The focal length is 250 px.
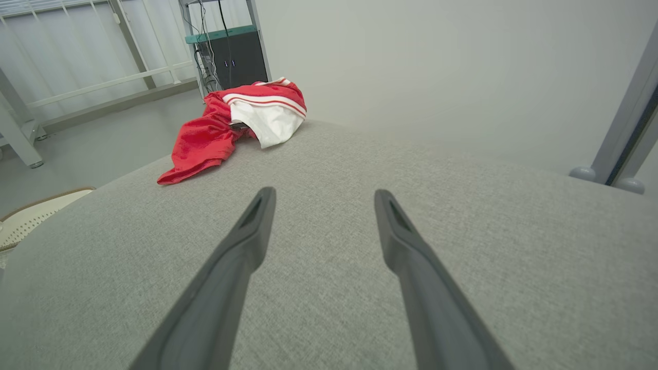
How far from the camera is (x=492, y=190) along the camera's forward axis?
0.247 m

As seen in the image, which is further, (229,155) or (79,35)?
(79,35)

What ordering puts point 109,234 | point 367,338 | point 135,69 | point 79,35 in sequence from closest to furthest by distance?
point 367,338
point 109,234
point 79,35
point 135,69

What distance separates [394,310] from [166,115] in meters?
2.511

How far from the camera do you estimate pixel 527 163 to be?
20.45 inches

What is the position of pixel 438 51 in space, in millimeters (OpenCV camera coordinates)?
(240, -286, 542)

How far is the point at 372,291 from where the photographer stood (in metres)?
0.167

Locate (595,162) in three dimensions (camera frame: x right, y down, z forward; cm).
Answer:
(49.0, -3.7, 43.9)

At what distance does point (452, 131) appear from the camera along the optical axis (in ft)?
1.974

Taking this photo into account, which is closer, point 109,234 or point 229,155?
point 109,234

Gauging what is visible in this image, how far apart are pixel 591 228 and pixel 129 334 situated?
35.9 centimetres

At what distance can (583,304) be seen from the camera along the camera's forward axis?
142 mm

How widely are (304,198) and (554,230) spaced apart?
218mm

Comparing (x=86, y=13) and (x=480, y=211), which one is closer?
(x=480, y=211)

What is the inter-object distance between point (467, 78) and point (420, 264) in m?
0.585

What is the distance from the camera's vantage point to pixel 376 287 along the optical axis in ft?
0.556

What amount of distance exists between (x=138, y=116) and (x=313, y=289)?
2.549m

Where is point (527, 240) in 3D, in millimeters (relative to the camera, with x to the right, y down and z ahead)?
(153, 45, 188)

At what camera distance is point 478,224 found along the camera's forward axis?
207 millimetres

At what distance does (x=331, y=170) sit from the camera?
1.007ft

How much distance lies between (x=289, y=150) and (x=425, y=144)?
202mm

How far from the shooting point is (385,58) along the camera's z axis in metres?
0.632

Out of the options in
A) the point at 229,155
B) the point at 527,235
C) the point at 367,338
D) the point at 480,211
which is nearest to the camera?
the point at 367,338
